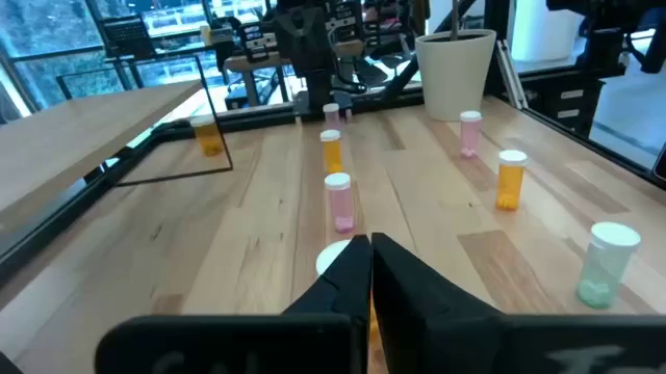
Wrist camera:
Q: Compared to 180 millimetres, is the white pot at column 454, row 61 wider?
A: Nope
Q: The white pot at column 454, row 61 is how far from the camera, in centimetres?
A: 55.9 centimetres
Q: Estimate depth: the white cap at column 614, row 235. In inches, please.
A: 8.8 inches
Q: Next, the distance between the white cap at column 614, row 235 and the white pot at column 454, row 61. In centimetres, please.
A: 41.5 centimetres
